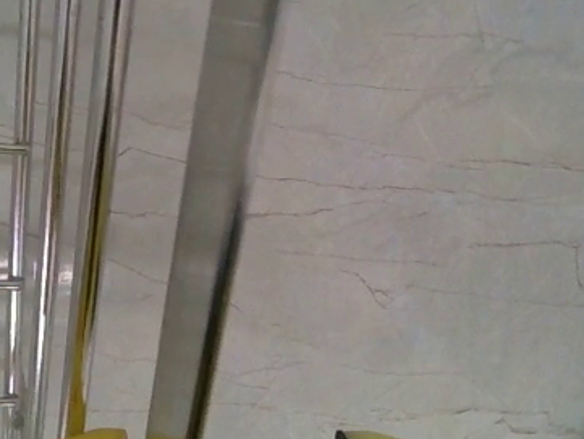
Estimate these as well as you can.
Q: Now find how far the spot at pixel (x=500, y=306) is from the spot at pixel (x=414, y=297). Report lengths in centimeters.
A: ~3.2 cm.
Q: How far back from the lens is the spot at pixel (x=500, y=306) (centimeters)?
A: ~21.1 cm.
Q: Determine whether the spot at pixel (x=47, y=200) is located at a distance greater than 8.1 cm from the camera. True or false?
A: True.
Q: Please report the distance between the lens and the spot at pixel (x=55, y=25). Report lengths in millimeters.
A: ~134 mm.
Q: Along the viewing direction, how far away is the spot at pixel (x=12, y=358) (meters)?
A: ~0.166 m.
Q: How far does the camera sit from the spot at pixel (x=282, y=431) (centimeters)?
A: ~20.7 cm.
